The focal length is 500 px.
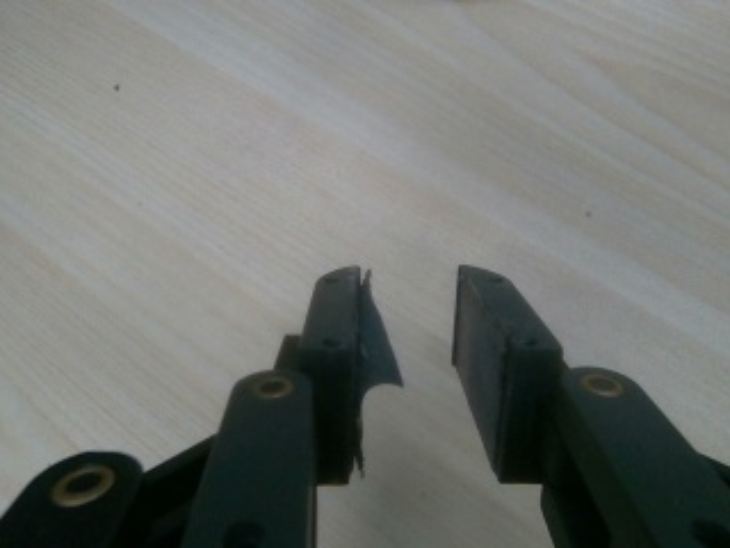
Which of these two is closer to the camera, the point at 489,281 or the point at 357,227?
the point at 489,281

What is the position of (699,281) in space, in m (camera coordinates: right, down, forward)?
(0.093, 0.002, 0.137)

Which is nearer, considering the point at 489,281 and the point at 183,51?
the point at 489,281

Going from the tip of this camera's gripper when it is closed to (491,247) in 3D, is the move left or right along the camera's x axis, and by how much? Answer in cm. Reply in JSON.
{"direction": "right", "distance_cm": 2.8}

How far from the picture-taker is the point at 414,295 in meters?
0.144

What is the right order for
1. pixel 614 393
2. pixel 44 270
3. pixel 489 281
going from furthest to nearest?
pixel 44 270 > pixel 489 281 > pixel 614 393

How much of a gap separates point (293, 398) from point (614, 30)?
156mm

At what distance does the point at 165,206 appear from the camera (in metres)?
0.158

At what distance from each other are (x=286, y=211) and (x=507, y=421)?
0.099 meters

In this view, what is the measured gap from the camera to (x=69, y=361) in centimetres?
15.0

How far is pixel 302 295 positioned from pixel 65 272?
7.8cm

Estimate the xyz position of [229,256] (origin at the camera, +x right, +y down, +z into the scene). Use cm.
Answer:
(-4.2, -0.5, 15.2)

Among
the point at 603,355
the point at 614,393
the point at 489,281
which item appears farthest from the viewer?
the point at 603,355

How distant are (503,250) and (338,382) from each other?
0.278 feet

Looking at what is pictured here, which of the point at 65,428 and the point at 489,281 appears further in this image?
the point at 65,428

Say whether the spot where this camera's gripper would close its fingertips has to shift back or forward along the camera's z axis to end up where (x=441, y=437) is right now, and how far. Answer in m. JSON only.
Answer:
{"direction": "forward", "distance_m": 0.022}

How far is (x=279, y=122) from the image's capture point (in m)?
0.161

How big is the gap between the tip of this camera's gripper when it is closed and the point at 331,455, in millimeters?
43

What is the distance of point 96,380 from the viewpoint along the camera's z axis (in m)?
0.148

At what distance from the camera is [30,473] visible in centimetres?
14.4

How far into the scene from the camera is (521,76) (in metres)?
0.156

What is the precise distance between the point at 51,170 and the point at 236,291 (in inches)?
3.14

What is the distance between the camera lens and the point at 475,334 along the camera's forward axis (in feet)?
0.298

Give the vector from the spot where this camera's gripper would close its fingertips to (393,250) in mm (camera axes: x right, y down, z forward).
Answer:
(0, -14, 35)

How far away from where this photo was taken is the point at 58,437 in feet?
0.477

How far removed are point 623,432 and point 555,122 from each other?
4.52 inches

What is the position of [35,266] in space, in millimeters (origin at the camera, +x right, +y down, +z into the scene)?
(-106, -3, 159)
